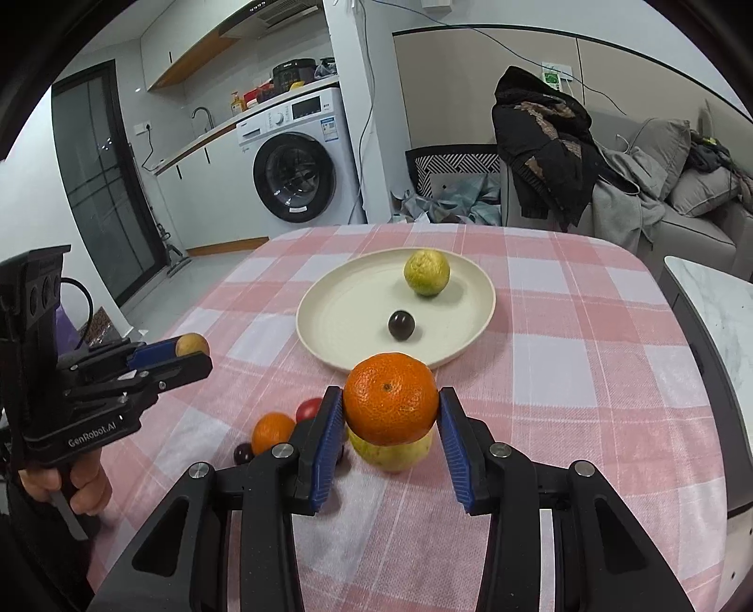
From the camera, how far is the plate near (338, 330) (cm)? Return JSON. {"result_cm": 27.7}
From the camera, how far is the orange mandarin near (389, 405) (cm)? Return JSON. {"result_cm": 9.9}
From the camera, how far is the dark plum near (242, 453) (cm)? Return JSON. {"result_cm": 16.7}
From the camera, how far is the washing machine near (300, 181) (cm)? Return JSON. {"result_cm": 131.5}
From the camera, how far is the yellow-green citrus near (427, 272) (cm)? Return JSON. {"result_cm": 26.6}
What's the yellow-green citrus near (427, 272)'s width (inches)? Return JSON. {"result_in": 1.8}
